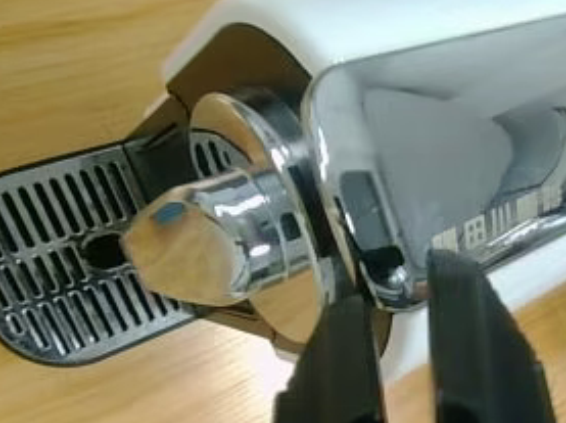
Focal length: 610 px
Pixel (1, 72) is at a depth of 0.298 metres.
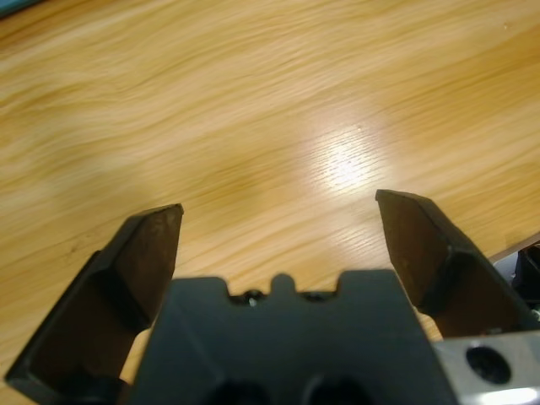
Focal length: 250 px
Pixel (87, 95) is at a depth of 0.175 metres.
